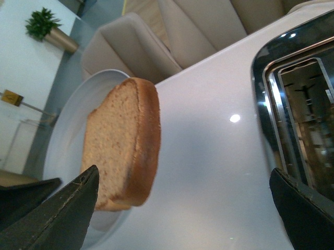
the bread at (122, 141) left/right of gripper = left
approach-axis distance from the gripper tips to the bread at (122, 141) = 6.0 centimeters
